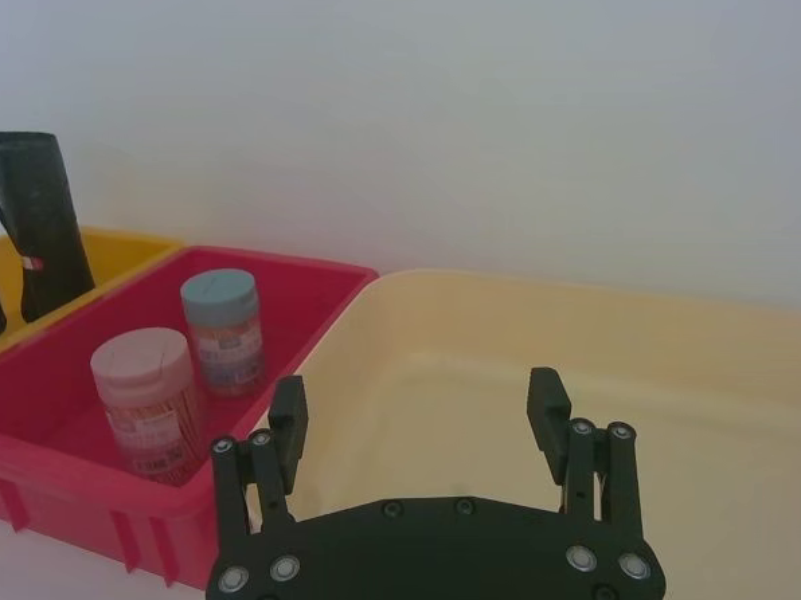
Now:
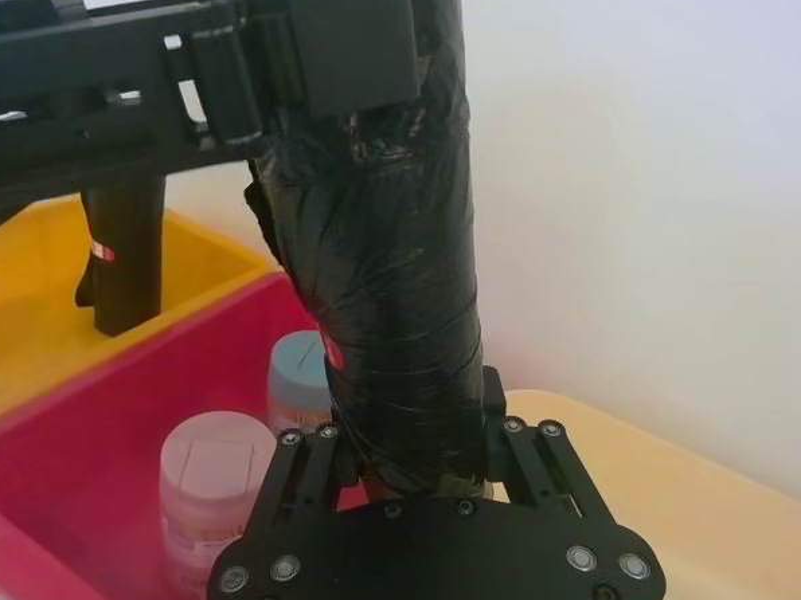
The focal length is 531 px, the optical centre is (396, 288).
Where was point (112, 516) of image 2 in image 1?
[81, 450]
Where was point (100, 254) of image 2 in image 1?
[30, 266]
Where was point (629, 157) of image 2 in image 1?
[426, 65]
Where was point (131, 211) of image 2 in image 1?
[47, 218]
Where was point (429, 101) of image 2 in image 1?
moved
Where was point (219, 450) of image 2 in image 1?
[138, 349]
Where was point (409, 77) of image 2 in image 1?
moved
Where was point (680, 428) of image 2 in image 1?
[544, 276]
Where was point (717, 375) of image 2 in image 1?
[552, 220]
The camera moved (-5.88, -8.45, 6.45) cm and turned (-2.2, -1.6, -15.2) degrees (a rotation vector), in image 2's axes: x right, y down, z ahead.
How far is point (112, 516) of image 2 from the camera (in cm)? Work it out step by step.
In image 1: (81, 450)
Lens distortion: small
Without the rotation = (81, 450) rotated by (2.2, 1.6, 15.2) degrees = (75, 342)
Shift in y = 342 − 516 = -174 px
Pixels from centre = 342 − 288 = 54 px
Depth = (focal length × move down − pixels from centre × move ahead) ÷ shift = (531 × (-8.45) − 54 × 6.45) ÷ (-174) = (-4486.95 − 348.3) ÷ (-174) = -4835.25 ÷ (-174) = 27.8 cm
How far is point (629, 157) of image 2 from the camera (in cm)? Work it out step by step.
In image 1: (426, 65)
Lens distortion: small
Without the rotation = (426, 65) rotated by (2.2, 1.6, 15.2) degrees = (503, 58)
Shift in x = 503 − 629 = -126 px
Pixels from centre = 503 − 396 = 107 px
Depth = (focal length × move right − pixels from centre × move ahead) ÷ shift = (531 × (-5.88) − 107 × 6.45) ÷ (-126) = (-3122.28 − 690.15) ÷ (-126) = -3812.43 ÷ (-126) = 30.3 cm
